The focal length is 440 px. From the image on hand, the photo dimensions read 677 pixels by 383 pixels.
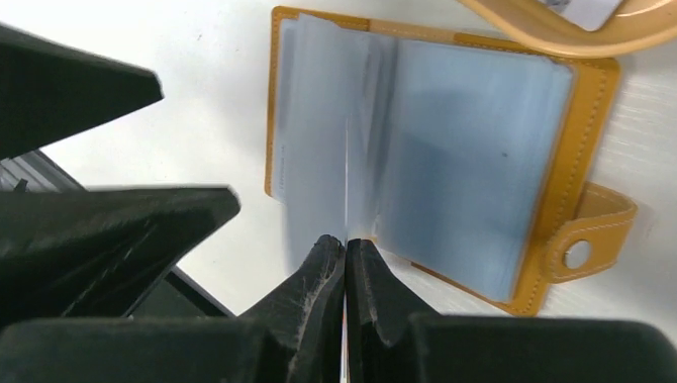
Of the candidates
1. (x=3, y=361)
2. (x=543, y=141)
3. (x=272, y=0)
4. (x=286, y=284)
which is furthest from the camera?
(x=272, y=0)

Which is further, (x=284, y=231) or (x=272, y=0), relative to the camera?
(x=284, y=231)

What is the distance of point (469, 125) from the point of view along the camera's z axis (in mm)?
169

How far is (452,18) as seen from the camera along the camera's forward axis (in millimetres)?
166

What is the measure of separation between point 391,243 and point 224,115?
139 mm

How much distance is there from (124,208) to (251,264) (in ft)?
0.573

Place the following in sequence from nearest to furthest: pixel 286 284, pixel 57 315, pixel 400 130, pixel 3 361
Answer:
pixel 3 361, pixel 286 284, pixel 57 315, pixel 400 130

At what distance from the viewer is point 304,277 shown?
104 millimetres

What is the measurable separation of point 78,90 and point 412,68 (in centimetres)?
13.6

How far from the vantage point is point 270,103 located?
243mm

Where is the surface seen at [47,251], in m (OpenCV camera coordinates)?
(-0.078, 0.016, 0.119)

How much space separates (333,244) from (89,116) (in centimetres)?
12.5

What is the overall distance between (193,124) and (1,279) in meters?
0.195

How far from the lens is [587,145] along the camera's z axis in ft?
0.475

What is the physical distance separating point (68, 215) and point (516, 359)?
0.402 ft

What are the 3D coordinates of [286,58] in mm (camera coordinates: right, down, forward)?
(-27, -69, 227)

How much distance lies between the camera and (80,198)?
0.125 meters

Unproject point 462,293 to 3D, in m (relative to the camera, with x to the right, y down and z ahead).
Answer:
(0.055, 0.045, 0.190)

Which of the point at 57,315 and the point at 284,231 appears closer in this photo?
the point at 57,315

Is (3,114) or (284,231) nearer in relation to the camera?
(3,114)

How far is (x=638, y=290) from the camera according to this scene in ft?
0.482

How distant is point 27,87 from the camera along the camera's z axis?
6.51 inches

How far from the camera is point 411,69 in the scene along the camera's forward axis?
0.182m
